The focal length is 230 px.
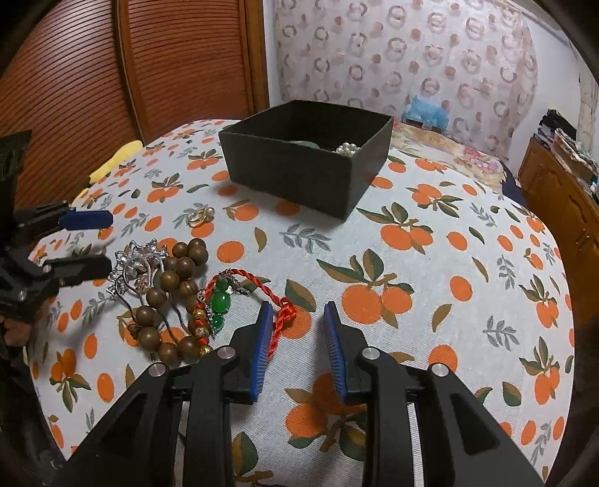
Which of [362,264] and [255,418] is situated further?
[362,264]

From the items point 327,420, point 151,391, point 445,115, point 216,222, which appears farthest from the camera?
point 445,115

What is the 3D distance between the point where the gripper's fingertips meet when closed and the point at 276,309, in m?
0.015

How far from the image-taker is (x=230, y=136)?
17.6 centimetres

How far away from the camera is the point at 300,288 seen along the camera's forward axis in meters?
0.143

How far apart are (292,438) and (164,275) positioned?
0.386 feet

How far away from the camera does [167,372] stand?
2.42 inches

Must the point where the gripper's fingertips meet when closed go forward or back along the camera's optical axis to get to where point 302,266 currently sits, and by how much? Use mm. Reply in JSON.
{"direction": "forward", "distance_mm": 24}

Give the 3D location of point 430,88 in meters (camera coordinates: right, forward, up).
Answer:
(1.072, 1.279, 1.333)

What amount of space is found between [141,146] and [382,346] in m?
0.792

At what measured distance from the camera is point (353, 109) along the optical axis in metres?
0.217

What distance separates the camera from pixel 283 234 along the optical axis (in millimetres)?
173

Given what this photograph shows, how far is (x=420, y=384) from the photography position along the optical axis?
0.209 ft

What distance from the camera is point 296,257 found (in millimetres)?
159

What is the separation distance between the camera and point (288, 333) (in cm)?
12.4

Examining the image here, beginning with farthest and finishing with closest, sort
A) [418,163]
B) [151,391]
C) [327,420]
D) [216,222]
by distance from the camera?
[418,163], [216,222], [327,420], [151,391]

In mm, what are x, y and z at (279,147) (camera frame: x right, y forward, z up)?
(-14, 159, 78)

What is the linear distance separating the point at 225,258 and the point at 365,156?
12.9 centimetres

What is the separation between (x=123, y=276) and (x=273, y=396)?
14.1 centimetres

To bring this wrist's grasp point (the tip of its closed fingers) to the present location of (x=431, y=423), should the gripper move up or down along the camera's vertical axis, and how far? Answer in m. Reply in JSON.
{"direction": "down", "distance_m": 0.018}

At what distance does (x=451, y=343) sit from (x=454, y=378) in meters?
0.065

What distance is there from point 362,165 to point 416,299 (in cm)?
10.3

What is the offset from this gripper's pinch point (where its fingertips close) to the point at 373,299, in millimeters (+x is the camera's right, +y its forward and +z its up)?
(45, 6, 8)

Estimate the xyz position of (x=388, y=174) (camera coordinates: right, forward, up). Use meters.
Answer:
(0.096, 0.224, 0.083)

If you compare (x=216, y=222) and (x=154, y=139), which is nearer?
(x=216, y=222)

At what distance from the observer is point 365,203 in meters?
0.193

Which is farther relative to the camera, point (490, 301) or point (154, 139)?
point (154, 139)
